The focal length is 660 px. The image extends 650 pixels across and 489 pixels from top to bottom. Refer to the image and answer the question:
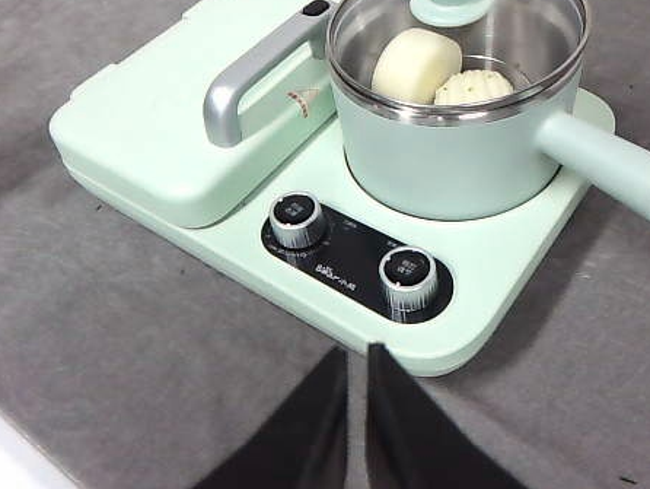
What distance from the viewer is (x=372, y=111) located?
1.207 feet

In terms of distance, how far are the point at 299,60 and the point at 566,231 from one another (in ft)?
0.74

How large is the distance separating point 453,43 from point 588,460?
25.9 centimetres

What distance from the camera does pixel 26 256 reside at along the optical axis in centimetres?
52.5

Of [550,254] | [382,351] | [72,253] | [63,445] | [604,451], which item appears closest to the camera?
[382,351]

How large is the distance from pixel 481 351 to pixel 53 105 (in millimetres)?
476

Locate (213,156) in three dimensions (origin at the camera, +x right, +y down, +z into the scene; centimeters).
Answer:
(-7.3, -5.8, 43.4)

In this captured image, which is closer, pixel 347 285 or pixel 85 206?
pixel 347 285

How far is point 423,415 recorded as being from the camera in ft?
0.31

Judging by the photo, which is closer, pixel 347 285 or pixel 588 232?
pixel 347 285

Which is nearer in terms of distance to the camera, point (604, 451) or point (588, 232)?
point (604, 451)

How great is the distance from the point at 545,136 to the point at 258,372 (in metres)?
0.23

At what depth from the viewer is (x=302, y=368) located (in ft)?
1.40

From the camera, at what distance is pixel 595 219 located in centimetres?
46.4

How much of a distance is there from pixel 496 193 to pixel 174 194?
20.2 cm

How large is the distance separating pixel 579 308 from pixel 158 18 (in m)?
0.55

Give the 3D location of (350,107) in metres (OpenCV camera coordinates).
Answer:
(0.015, -0.081, 0.383)

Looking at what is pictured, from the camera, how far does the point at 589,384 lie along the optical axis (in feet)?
1.28

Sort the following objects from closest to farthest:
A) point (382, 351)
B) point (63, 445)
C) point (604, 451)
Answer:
point (382, 351), point (604, 451), point (63, 445)

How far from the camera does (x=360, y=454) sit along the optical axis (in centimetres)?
38.7

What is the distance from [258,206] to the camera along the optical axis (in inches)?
17.48

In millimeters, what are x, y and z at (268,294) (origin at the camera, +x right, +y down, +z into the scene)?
(-35, 31, 417)

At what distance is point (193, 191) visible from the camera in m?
0.42
